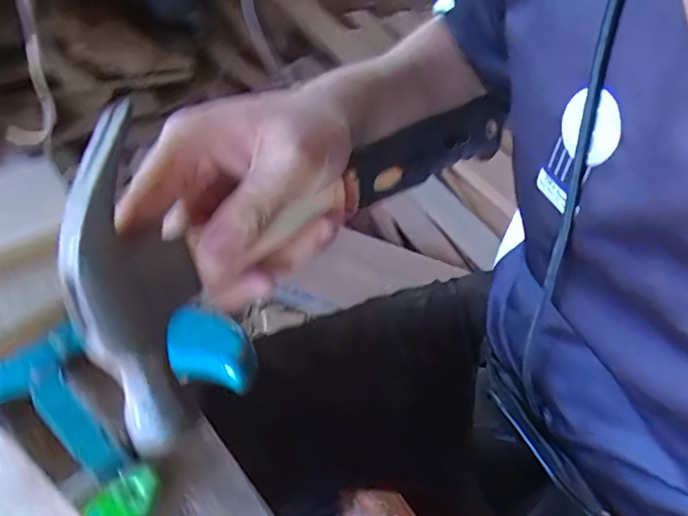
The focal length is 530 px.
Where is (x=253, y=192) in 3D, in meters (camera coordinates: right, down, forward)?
(-0.040, -0.029, 0.234)

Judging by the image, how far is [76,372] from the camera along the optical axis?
0.973 feet

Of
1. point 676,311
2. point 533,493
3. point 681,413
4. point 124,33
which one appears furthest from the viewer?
point 124,33

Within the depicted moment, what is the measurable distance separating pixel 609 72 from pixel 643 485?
0.236 metres

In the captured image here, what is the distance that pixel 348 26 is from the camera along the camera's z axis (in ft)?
8.044

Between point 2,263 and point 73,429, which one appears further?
point 2,263

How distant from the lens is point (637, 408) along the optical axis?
28.7 centimetres

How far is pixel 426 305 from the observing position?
21.24 inches

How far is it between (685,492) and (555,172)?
18.1cm

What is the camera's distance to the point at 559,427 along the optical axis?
1.194 feet

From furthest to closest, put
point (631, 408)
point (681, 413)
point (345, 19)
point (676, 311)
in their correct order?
1. point (345, 19)
2. point (631, 408)
3. point (681, 413)
4. point (676, 311)

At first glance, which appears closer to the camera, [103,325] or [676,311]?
[103,325]

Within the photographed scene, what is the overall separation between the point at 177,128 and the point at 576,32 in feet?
0.596

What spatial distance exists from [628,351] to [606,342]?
1.5 centimetres

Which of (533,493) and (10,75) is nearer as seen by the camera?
(533,493)

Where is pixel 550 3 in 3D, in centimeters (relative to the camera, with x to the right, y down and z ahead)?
(9.5, -11.6, 24.2)

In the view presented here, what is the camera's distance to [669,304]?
230mm

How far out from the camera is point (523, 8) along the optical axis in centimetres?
26.6

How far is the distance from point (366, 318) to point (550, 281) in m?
0.272

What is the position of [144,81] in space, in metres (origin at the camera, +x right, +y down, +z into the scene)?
(-0.595, -0.525, 1.579)

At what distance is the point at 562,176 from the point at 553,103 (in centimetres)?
3.5

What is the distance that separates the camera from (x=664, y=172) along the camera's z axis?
0.203 metres

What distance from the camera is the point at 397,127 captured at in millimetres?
342
